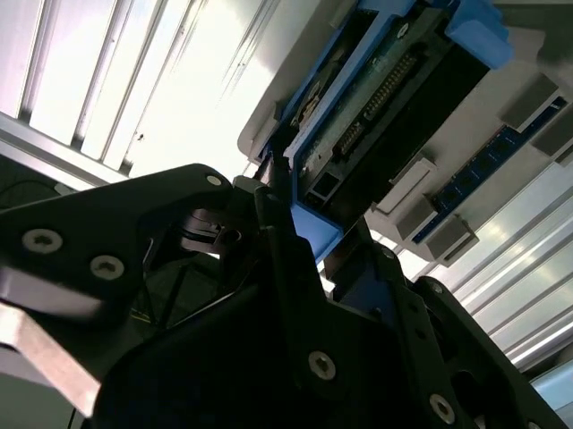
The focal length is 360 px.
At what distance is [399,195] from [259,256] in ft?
0.700

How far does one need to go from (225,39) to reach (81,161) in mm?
152

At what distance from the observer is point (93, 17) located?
9.09 inches

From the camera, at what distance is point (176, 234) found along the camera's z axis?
0.103 m

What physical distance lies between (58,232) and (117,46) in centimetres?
22.2

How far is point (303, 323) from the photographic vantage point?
0.228 feet

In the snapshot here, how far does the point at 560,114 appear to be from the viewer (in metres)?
0.249

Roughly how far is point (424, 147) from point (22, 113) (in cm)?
30.5

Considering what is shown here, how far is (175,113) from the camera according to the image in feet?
0.868

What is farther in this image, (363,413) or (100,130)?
(100,130)

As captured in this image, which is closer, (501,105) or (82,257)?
(82,257)

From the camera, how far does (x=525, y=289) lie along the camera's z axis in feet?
1.144

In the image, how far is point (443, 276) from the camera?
0.342 metres

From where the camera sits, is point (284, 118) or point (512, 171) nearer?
point (284, 118)

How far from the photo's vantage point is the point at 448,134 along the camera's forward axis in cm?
26.0

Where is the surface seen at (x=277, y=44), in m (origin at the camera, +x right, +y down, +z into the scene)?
(-0.005, -0.113, 0.238)

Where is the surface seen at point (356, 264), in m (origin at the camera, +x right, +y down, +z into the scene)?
(0.025, 0.018, 0.123)

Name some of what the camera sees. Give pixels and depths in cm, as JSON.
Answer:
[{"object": "disk", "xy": [376, 99], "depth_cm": 10.6}]
